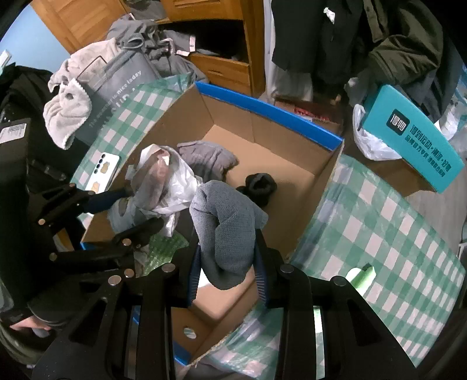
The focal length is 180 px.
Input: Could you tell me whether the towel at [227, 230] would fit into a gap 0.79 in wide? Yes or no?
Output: No.
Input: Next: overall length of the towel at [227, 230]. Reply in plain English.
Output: I'd put the towel at [227, 230] at 2.2 in.
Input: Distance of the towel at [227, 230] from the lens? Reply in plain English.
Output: Estimated at 3.7 in.
